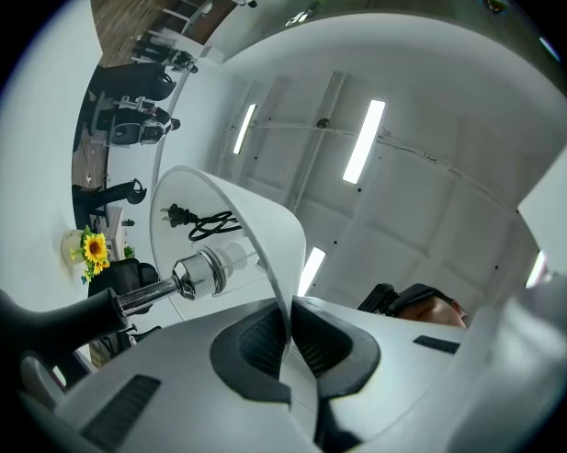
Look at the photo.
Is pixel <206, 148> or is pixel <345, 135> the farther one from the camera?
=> pixel <206, 148>
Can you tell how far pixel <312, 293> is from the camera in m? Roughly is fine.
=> 2.8 m
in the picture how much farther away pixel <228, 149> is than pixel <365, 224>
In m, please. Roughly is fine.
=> 1.3 m
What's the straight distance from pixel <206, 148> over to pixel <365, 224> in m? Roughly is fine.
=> 4.3 m
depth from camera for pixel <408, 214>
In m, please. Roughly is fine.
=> 1.8 m
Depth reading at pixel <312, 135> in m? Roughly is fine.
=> 2.4 m
